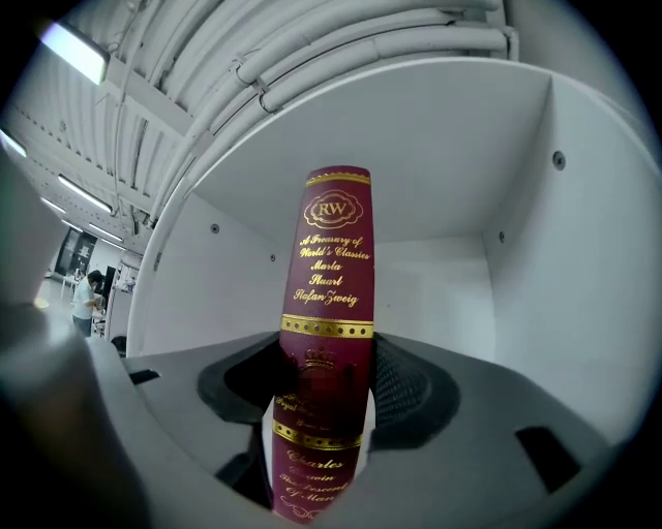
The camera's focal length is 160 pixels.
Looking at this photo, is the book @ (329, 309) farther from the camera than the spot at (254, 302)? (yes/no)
no
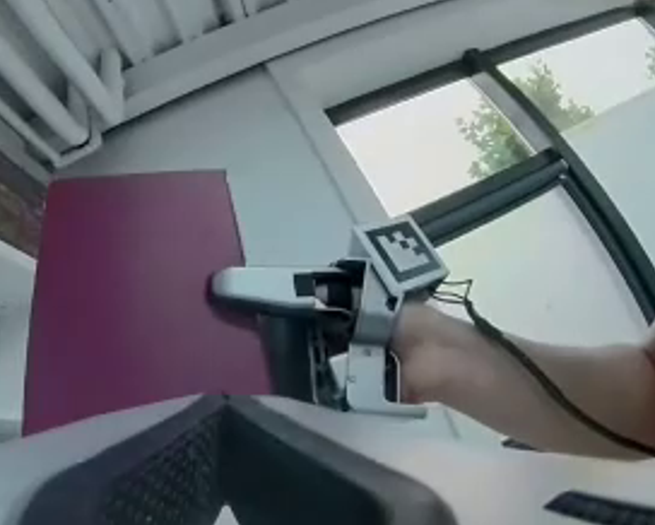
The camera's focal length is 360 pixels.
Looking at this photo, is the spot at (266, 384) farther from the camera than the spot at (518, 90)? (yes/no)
no
